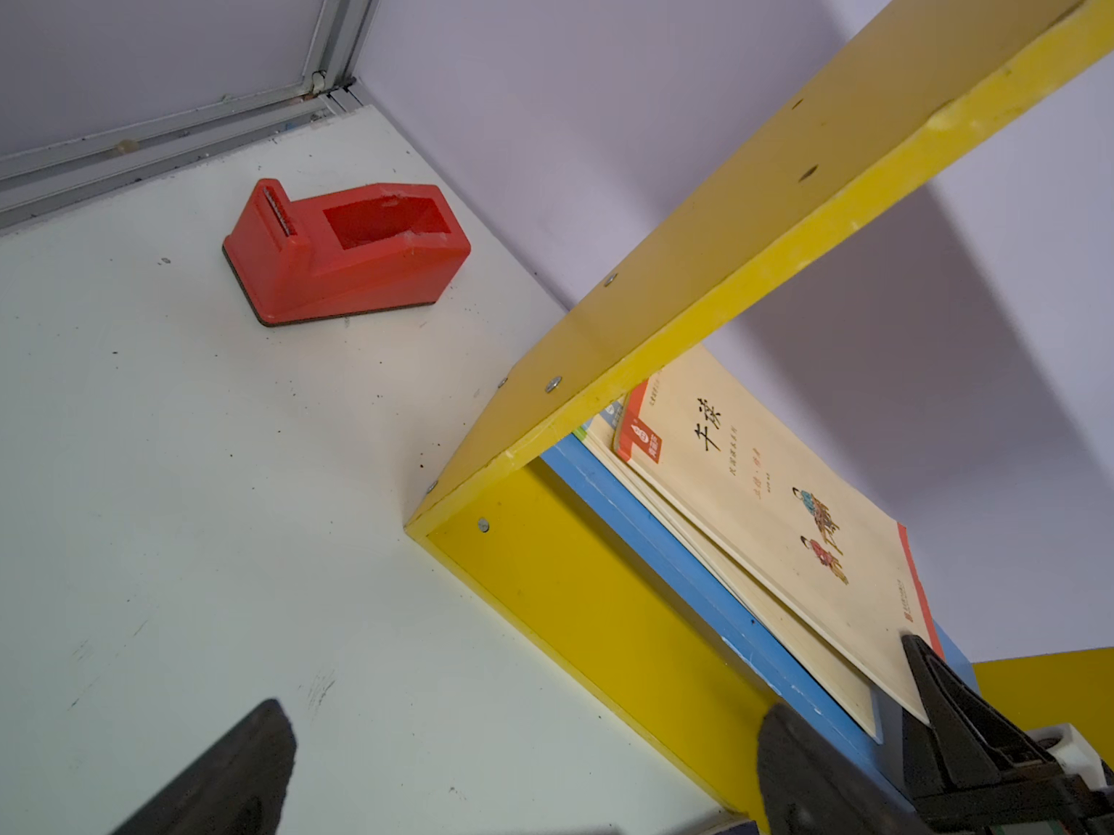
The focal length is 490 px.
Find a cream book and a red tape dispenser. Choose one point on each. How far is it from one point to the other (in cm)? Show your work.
Cream book: pixel (716, 455), depth ≈ 30.1 cm
Red tape dispenser: pixel (363, 249), depth ≈ 31.9 cm
Difference across the image ≈ 25.6 cm
Depth difference = 31.9 - 30.1 = 1.8 cm
Distance = √(difference across the image² + depth difference²) = √(25.6² + 1.8²) = 25.7 cm
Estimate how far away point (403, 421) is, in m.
0.357
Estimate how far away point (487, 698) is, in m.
0.312
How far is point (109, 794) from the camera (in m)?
0.197
